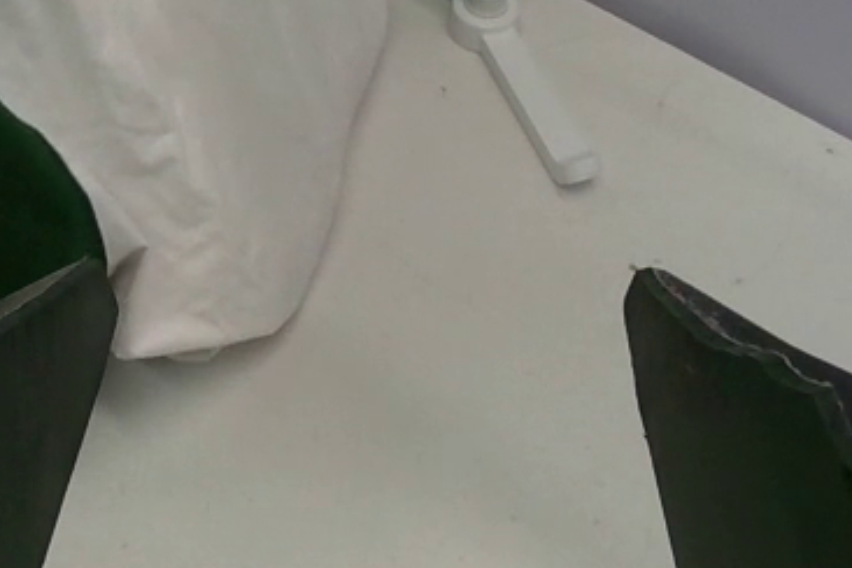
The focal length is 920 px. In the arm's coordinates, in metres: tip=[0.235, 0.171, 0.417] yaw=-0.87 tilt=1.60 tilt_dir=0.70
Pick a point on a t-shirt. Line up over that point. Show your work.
T-shirt: at (24, 68)
Spot straight below the gripper: below the picture
Offset right in the picture ≈ -0.158 m
Offset up in the picture ≈ 0.216 m
Picture right, in the arm's axes = (cos(yaw), sin(yaw)) = (cos(-0.87), sin(-0.87)) = (0.645, -0.764)
Picture up, in the arm's axes = (-sin(yaw), cos(yaw)) = (0.764, 0.645)
Move = offset right × picture right + offset up × picture up = -0.158 × (0.645, -0.764) + 0.216 × (0.764, 0.645) = (0.063, 0.260) m
Target = tip + move = (0.235, 0.171) + (0.063, 0.260) = (0.298, 0.431) m
Length of the move = √(0.063² + 0.260²) = 0.268 m
Lined up before the move (within 0.02 m)? 0.268 ≥ 0.02, so no
